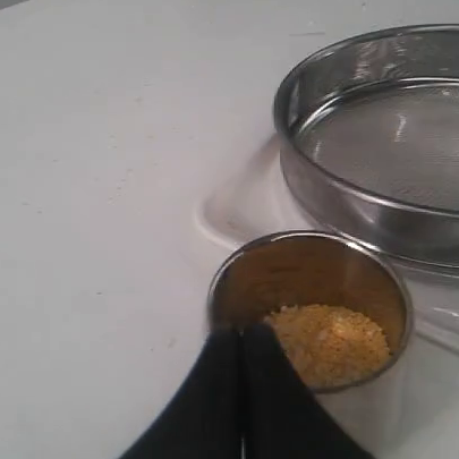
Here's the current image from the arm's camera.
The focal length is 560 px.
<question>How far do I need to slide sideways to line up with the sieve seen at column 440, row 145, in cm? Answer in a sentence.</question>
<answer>Lining my fingers up with the sieve seen at column 440, row 145 takes a sideways move of 13.2 cm right.</answer>
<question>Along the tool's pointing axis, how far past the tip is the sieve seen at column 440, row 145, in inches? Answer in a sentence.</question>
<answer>The approach depth from the fingertips to the sieve seen at column 440, row 145 is about 10.0 in.</answer>
